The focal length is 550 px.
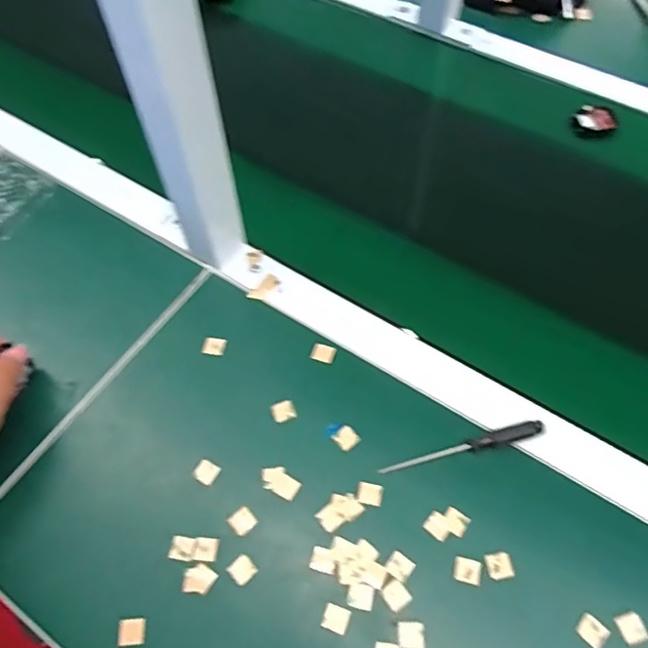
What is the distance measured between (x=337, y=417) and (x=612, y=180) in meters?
0.582

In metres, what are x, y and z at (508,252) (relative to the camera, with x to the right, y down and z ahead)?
(0.297, -0.115, 0.883)

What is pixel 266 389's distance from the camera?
462 mm

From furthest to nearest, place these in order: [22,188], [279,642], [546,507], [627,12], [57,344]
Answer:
[627,12] > [22,188] > [57,344] > [546,507] > [279,642]

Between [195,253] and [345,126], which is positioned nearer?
[195,253]

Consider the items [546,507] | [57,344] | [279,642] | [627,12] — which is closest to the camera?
[279,642]

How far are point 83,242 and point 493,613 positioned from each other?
0.478 meters

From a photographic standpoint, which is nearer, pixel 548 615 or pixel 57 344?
pixel 548 615

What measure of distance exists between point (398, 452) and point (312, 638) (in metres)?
0.143

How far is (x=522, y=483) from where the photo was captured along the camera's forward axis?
0.417m

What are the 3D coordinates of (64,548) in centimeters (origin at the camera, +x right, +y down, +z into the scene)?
(-19.1, 16.6, 40.4)

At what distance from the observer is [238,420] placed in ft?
1.476

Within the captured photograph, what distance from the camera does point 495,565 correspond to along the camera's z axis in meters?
0.390

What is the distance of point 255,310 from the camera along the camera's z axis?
0.498 metres

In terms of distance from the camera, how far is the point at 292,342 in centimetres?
48.2

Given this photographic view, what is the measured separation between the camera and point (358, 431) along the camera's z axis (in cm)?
44.1

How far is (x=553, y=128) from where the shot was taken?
650mm

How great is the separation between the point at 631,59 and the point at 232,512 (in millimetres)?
726

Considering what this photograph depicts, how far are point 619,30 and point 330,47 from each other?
40.3cm

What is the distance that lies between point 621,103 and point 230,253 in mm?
461

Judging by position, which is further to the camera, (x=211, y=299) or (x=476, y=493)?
(x=211, y=299)

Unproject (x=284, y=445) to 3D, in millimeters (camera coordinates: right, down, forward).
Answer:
(-31, 97, 437)

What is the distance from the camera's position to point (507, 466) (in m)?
0.421
